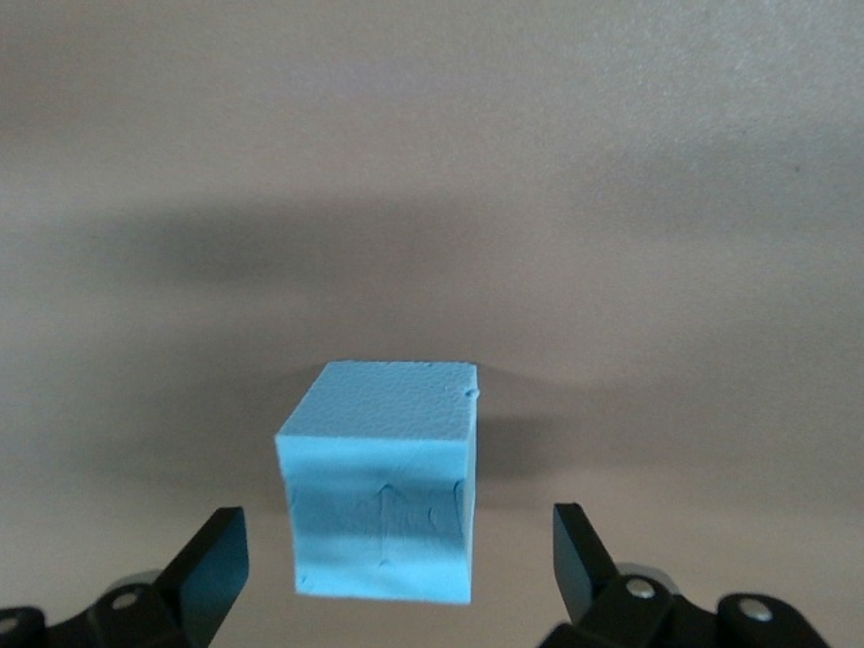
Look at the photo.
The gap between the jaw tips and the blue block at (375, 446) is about 35 millimeters.
